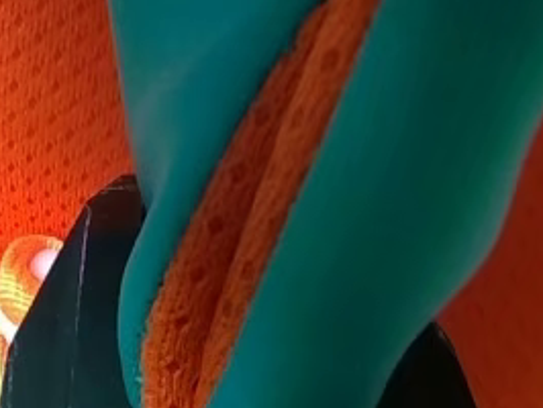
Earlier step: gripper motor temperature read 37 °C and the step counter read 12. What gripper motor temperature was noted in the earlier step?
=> 37 °C
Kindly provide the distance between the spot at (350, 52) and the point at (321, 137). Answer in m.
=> 0.007 metres
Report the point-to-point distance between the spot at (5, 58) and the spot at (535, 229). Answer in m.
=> 0.075 metres
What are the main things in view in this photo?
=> Smooth teal material, orange mesh-like fabric and dark gripper fingers.
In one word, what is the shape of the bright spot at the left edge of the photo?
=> Round
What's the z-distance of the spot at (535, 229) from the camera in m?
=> 0.106 metres
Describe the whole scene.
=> A close-up shows smooth teal material folded around a strip of orange fabric with small holes in it. More orange surface fills the background, and dark gripper fingers show at the lower left and lower right. A bright glow is visible near the left edge.
